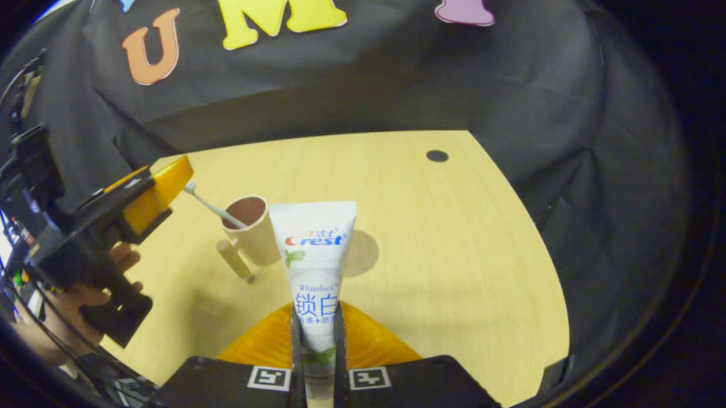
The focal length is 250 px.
Estimate the camera's range to the cup. (Unit: centimetres) No need to be exact. Number only. Answer missing if you can't see it.
Answer: 28
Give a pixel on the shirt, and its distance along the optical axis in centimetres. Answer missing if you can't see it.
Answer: missing
Which is farther away in this picture, the round tan coaster or the spot at x=307, y=117? Answer missing if you can't see it.
Answer: spot at x=307, y=117
Find the desktop and give the pixel. Answer missing if you can't see it.
Answer: x=457, y=258
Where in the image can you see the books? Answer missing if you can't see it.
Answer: missing
Check whether the camera can see a white toothpaste tube. Reply YES or NO.
Answer: YES
